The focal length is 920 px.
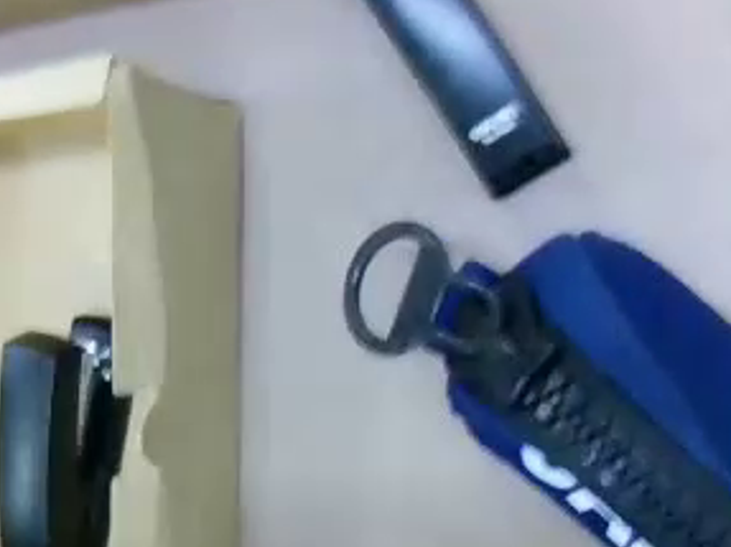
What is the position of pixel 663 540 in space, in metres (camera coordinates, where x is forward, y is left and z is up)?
(0.217, -0.076, -0.064)

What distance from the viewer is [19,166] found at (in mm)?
390

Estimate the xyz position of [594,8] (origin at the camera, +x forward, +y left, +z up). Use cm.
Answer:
(31.7, -8.3, 9.4)

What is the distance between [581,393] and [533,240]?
3.93 inches

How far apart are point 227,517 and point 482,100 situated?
178 mm

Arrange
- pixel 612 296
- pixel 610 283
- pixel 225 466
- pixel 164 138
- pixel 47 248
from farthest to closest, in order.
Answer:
pixel 47 248 → pixel 225 466 → pixel 164 138 → pixel 610 283 → pixel 612 296

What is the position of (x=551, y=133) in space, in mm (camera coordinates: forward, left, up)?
(293, -60, 45)

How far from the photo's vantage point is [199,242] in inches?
12.56

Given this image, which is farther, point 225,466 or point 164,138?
point 225,466

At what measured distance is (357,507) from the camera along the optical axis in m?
0.34

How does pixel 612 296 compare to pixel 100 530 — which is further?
pixel 100 530

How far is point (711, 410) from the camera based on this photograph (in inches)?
9.95

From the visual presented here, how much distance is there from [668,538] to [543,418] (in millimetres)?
44

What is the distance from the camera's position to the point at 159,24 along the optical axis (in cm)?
37.3

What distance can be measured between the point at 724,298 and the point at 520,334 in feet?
0.33

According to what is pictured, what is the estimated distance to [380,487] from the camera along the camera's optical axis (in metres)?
0.34

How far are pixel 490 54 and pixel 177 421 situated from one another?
0.16 m

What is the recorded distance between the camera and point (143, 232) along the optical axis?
0.29 metres

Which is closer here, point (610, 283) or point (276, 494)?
point (610, 283)

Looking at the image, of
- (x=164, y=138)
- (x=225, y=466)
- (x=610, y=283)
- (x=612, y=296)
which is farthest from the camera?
(x=225, y=466)

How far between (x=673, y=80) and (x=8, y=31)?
0.29 metres

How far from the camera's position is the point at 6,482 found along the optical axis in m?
0.34

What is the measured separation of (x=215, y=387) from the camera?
1.081 feet
